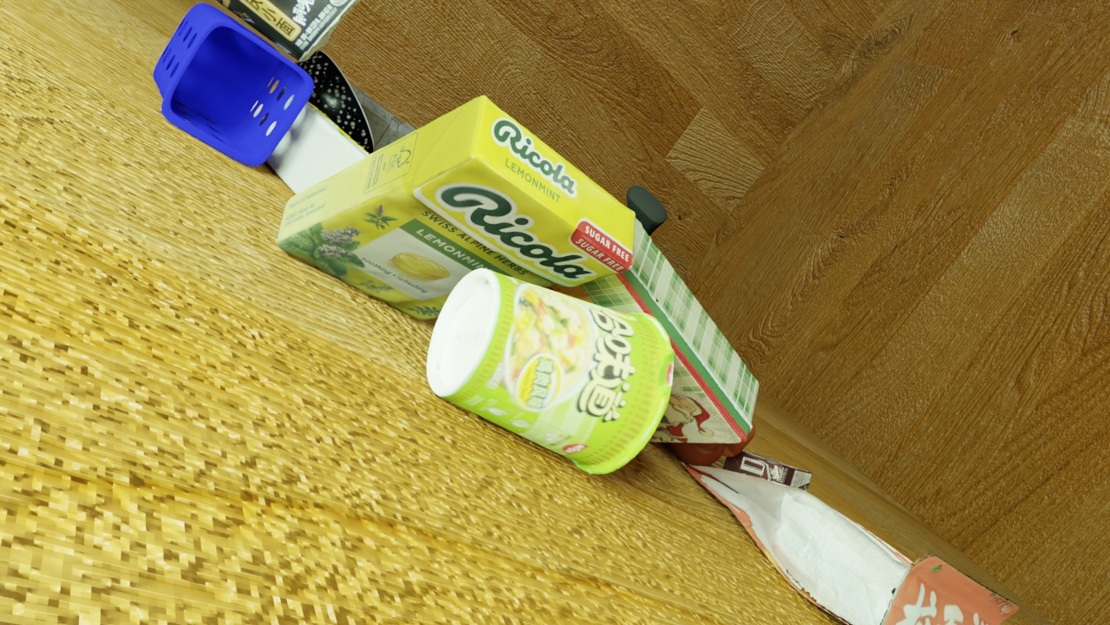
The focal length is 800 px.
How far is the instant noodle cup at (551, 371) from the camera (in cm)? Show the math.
Edge pixels: (442, 307), (662, 416)
Actual size ≈ 13.5 cm
Size in the image = √((662 - 442)² + (416 - 307)²) = 246 px
Depth = focal length × actual size / size in the image = 800 × 13.5 / 246 = 43.9 cm
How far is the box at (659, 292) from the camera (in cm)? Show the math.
Edge pixels: (608, 276), (729, 443)
Actual size ≈ 14.3 cm
Size in the image = √((729 - 608)² + (443 - 276)²) = 206 px
Depth = focal length × actual size / size in the image = 800 × 14.3 / 206 = 55.5 cm
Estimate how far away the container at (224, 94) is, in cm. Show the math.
Edge pixels: (167, 43), (290, 127)
Actual size ≈ 11.6 cm
Size in the image = √((290 - 167)² + (127 - 43)²) = 149 px
Depth = focal length × actual size / size in the image = 800 × 11.6 / 149 = 62.3 cm
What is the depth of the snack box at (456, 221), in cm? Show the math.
Edge pixels: (278, 246), (587, 176)
Actual size ≈ 17.8 cm
Size in the image = √((587 - 278)² + (246 - 176)²) = 317 px
Depth = focal length × actual size / size in the image = 800 × 17.8 / 317 = 44.9 cm
